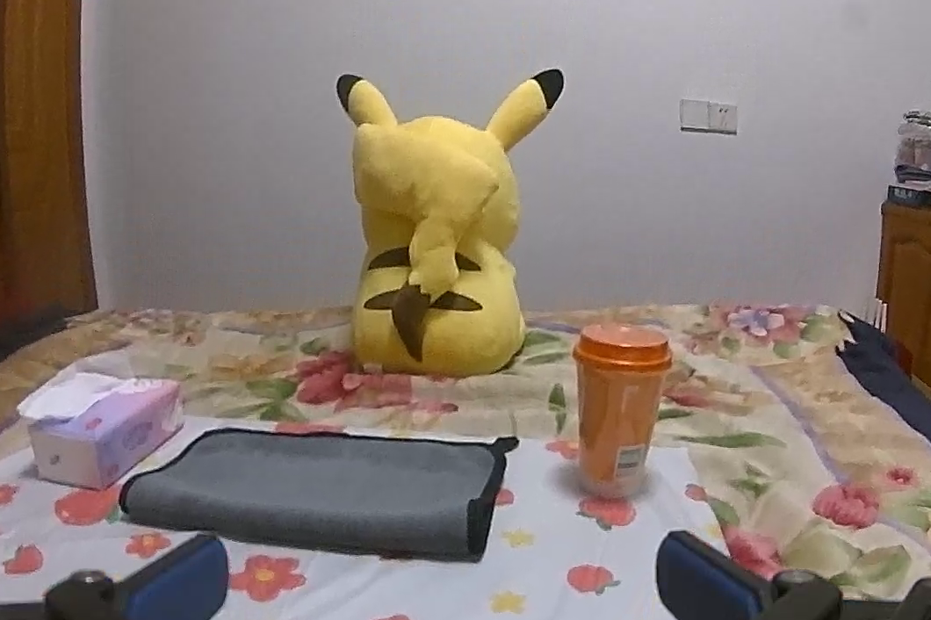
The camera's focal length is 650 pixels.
If the photo were flipped upside down, which of the orange cup at x=625, y=362 or the Pikachu plush at x=435, y=183 would end up nearer the top edge? Format: JSON
Answer: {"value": "the orange cup"}
After rotating the picture half a turn, is the Pikachu plush at x=435, y=183 on the right or left of the orange cup at x=625, y=362? Format: JSON
Answer: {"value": "right"}
Someone named the side of the orange cup at x=625, y=362 that the Pikachu plush at x=435, y=183 is on and got it right. Which side did they name, right or left? Format: JSON
Answer: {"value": "left"}
Which would a tape measure from the camera show a smaller reading for, the orange cup at x=625, y=362 or the Pikachu plush at x=435, y=183? Format: JSON
Answer: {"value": "the orange cup"}
Does the tissue box at x=89, y=449 lie within pixel columns width / 2 to width? Format: JSON
Answer: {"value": "no"}
